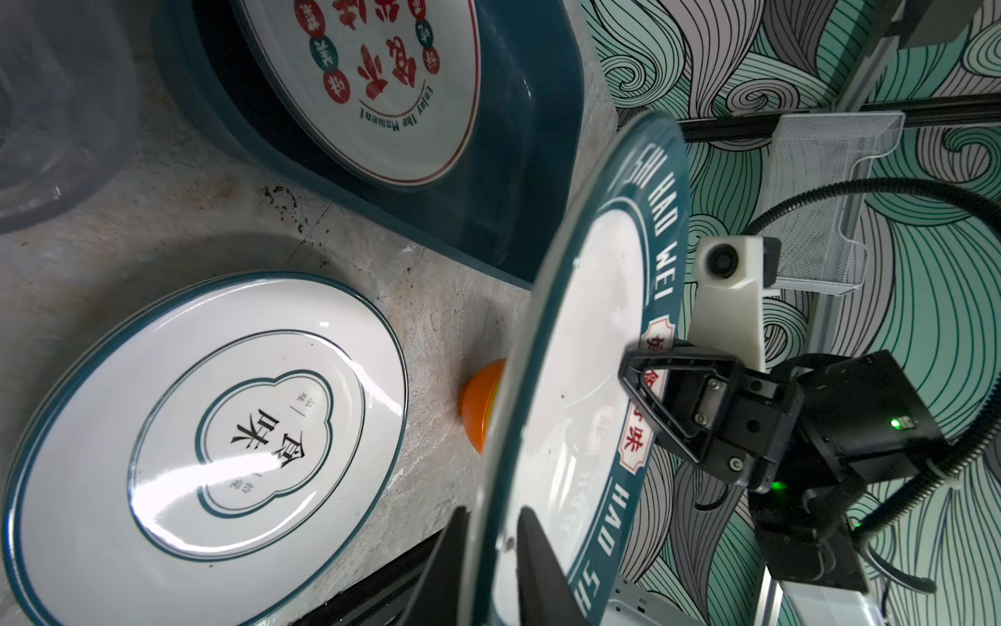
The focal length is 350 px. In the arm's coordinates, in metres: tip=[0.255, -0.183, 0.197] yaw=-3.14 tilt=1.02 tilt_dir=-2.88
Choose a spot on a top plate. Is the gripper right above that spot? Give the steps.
Top plate: at (568, 440)
Going straight down, the gripper lands at: (206, 380)
Offset right in the picture ≈ 0.065 m
Offset up in the picture ≈ -0.010 m
Picture right, in the arm's axes = (cos(yaw), sin(yaw)) = (cos(-3.14), sin(-3.14)) = (-1.000, -0.002)
Picture up, in the arm's axes = (-sin(yaw), cos(yaw)) = (0.002, -1.000)
Move = offset right × picture right + offset up × picture up = 0.065 × (-1.000, -0.002) + (-0.010) × (0.002, -1.000) = (-0.065, 0.010) m
Goal = tip + move = (0.255, -0.183) + (-0.065, 0.010) = (0.190, -0.173) m
Distance to move = √((-0.065)² + 0.010²) = 0.066 m
Lined up (within 0.02 m)? 0.066 ≥ 0.02, so no
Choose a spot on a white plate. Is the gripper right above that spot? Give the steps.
White plate: at (373, 66)
Going straight down, the gripper lands at: (206, 380)
Offset right in the picture ≈ 0.120 m
Offset up in the picture ≈ 0.173 m
Picture right, in the arm's axes = (cos(yaw), sin(yaw)) = (cos(-3.14), sin(-3.14)) = (-1.000, -0.002)
Picture up, in the arm's axes = (-sin(yaw), cos(yaw)) = (0.002, -1.000)
Move = offset right × picture right + offset up × picture up = 0.120 × (-1.000, -0.002) + 0.173 × (0.002, -1.000) = (-0.120, -0.173) m
Goal = tip + move = (0.255, -0.183) + (-0.120, -0.173) = (0.135, -0.356) m
Distance to move = √((-0.120)² + (-0.173)²) = 0.211 m
Lined up (within 0.02 m)? 0.211 ≥ 0.02, so no
